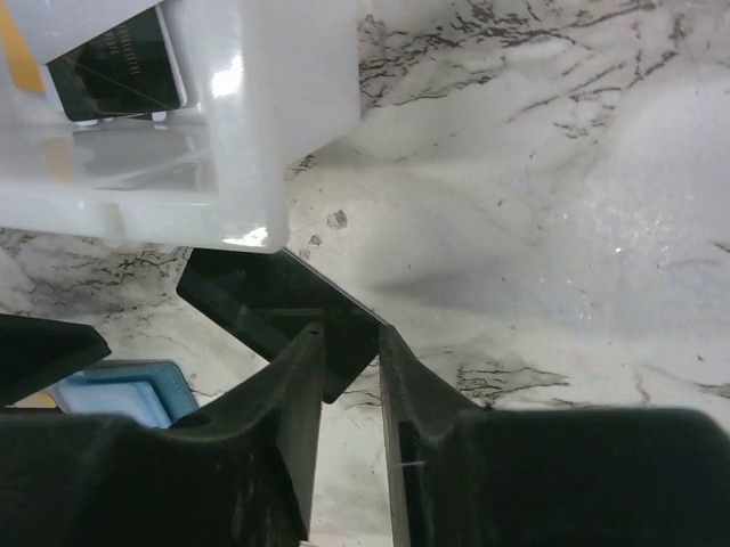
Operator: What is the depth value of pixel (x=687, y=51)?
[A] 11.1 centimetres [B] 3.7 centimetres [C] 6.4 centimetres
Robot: A
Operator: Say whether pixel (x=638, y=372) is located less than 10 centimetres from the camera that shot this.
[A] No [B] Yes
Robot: A
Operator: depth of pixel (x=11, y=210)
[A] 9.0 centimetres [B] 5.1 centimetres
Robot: A
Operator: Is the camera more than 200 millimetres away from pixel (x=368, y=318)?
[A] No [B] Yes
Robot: A
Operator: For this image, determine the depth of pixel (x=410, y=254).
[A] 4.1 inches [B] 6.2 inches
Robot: B
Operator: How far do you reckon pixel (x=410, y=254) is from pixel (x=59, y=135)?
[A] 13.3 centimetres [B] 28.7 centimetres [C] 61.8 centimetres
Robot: A
